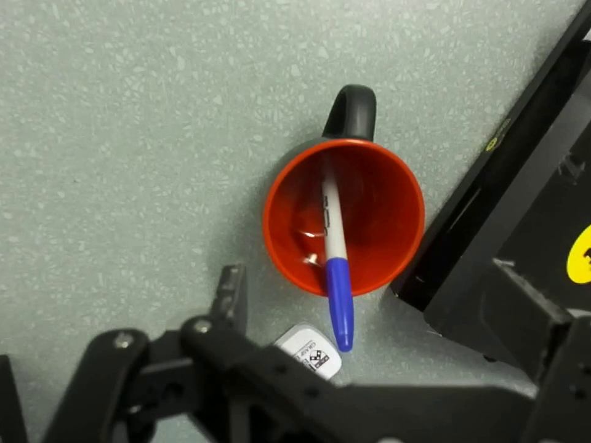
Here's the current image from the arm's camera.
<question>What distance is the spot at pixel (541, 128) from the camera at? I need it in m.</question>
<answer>0.297</answer>
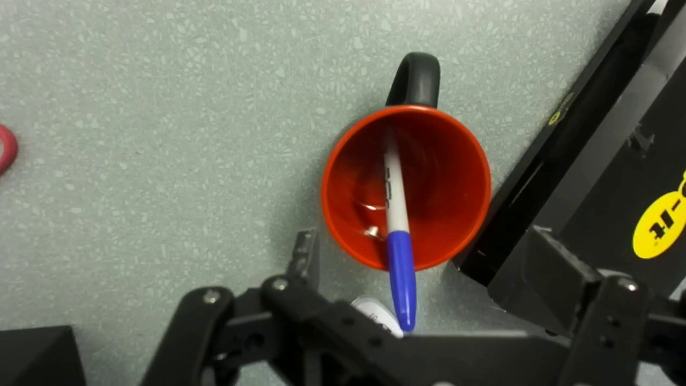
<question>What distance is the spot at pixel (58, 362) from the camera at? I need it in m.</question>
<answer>0.276</answer>
